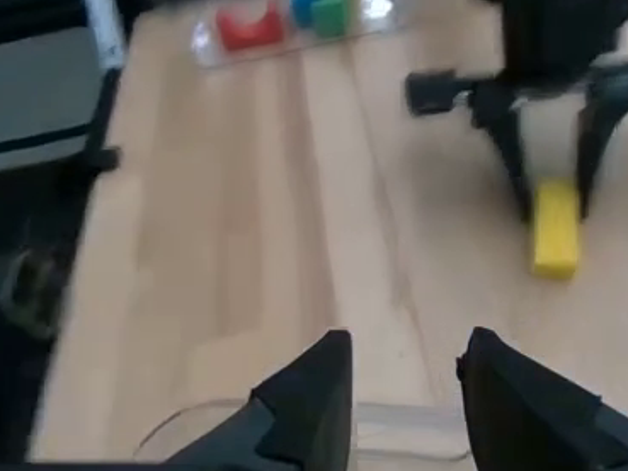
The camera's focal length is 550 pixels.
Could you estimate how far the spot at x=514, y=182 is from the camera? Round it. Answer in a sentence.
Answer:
Seen from the camera, the spot at x=514, y=182 lies at a depth of 35 cm.
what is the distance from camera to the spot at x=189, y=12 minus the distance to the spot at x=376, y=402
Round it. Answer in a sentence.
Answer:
How much farther the spot at x=189, y=12 is than the spot at x=376, y=402 from the camera: 36 cm.
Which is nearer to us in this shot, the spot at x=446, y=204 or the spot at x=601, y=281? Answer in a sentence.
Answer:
Between the spot at x=446, y=204 and the spot at x=601, y=281, the one closer to the camera is the spot at x=601, y=281.
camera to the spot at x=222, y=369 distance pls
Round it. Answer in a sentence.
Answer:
The depth at the spot at x=222, y=369 is 33 cm.
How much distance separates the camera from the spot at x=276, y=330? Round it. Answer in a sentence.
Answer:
From where the picture was taken, the spot at x=276, y=330 is about 34 cm away.
